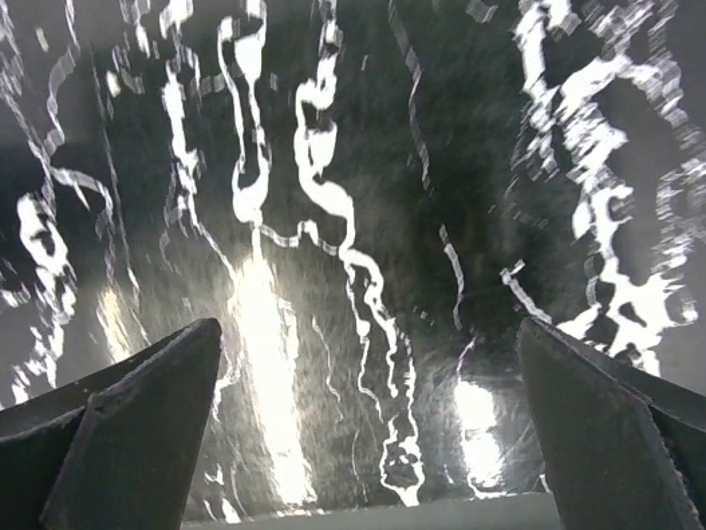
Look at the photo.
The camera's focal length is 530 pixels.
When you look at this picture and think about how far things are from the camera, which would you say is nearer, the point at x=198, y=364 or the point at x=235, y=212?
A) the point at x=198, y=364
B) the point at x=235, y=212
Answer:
A) the point at x=198, y=364
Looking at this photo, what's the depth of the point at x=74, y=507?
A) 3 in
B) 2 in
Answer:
A) 3 in
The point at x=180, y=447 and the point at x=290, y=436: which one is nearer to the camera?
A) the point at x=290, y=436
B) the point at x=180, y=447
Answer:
B) the point at x=180, y=447
